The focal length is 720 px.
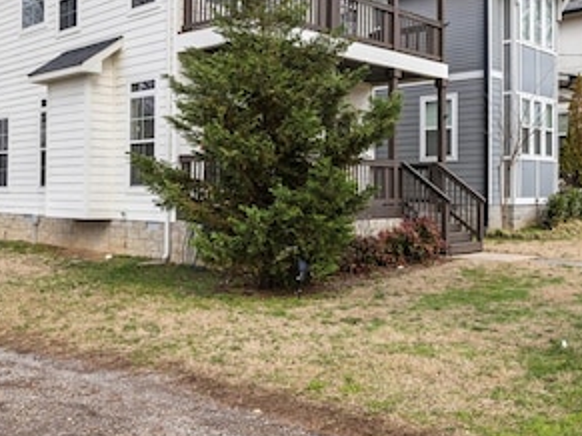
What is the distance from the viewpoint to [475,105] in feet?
59.0

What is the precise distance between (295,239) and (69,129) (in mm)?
6591

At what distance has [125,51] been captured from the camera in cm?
1312

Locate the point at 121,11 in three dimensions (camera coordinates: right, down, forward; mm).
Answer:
(-3209, -3903, 13176)

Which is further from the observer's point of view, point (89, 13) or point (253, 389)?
point (89, 13)

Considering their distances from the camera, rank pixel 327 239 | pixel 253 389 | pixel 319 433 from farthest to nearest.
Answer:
pixel 327 239 > pixel 253 389 > pixel 319 433

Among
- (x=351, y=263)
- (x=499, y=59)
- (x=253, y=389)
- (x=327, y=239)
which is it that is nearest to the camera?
(x=253, y=389)

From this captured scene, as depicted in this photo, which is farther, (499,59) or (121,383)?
(499,59)

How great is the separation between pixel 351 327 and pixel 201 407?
9.01 ft

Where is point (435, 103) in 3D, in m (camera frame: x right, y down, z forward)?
(3.65, -2.97, 18.75)

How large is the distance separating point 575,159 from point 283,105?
14.3 meters

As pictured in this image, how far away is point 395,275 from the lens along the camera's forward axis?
11242mm

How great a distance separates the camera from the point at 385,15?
1395 cm

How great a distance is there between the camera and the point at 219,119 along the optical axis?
893cm

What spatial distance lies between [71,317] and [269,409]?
373cm

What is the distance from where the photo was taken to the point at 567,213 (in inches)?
760

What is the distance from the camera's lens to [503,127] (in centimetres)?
1808

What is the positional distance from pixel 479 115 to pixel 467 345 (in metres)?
12.0

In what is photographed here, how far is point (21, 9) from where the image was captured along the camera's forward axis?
15773 mm

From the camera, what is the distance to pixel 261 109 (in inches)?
356

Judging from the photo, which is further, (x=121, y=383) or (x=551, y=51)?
(x=551, y=51)

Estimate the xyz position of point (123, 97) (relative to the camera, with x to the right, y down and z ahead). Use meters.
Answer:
(-3.17, -2.28, 13.25)

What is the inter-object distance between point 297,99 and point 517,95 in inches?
427
